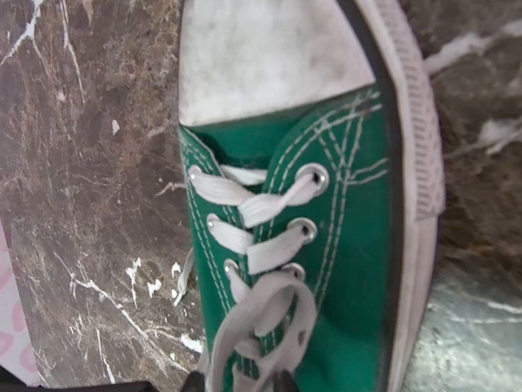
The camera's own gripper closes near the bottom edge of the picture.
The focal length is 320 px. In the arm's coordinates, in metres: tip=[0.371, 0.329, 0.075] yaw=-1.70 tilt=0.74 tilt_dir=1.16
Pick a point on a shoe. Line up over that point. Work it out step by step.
Shoe: at (310, 134)
Going straight down, the gripper lands at: (268, 357)
Error right in the picture ≈ 0.007 m
Error up in the picture ≈ 0.069 m
Picture right, in the arm's axes = (cos(yaw), sin(yaw)) = (cos(-1.70), sin(-1.70)) = (-0.129, -0.992)
Picture up, in the arm's axes = (-sin(yaw), cos(yaw)) = (0.992, -0.129)
Move = error right × picture right + error up × picture up = 0.007 × (-0.129, -0.992) + 0.069 × (0.992, -0.129) = (0.068, -0.016) m
Target = tip + move = (0.371, 0.329) + (0.068, -0.016) = (0.439, 0.313) m
Length of the move = √(0.068² + (-0.016)²) = 0.070 m
Lined up already (within 0.02 m)? 0.070 ≥ 0.02, so no
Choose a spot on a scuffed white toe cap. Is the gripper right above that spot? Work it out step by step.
Scuffed white toe cap: at (272, 52)
Going straight down, the gripper lands at: (268, 357)
Error right in the picture ≈ -0.005 m
Error up in the picture ≈ 0.090 m
Picture right, in the arm's axes = (cos(yaw), sin(yaw)) = (cos(-1.70), sin(-1.70)) = (-0.129, -0.992)
Picture up, in the arm's axes = (-sin(yaw), cos(yaw)) = (0.992, -0.129)
Move = error right × picture right + error up × picture up = -0.005 × (-0.129, -0.992) + 0.090 × (0.992, -0.129) = (0.090, -0.007) m
Target = tip + move = (0.371, 0.329) + (0.090, -0.007) = (0.461, 0.322) m
Length of the move = √(0.090² + (-0.007)²) = 0.090 m
Lined up (within 0.02 m)? 0.090 ≥ 0.02, so no
